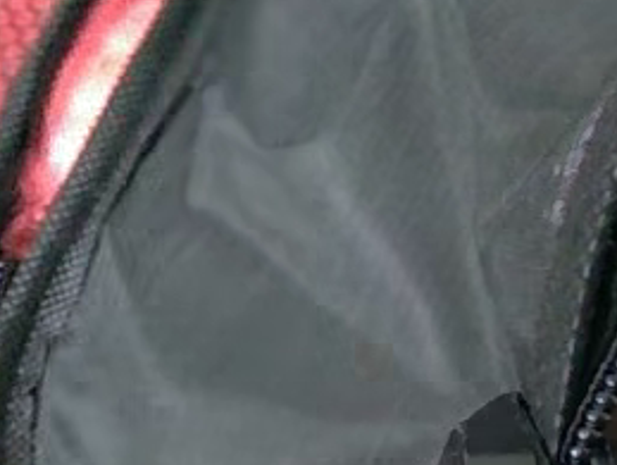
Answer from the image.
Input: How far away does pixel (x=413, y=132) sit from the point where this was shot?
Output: 13.1 cm
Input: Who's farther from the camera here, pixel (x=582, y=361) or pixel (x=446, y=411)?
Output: pixel (x=446, y=411)
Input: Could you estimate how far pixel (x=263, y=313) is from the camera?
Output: 13.7 cm
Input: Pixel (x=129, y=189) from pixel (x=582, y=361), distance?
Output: 9.9 cm
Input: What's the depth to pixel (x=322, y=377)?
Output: 12.7 cm
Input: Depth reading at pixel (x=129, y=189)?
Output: 15.9 cm
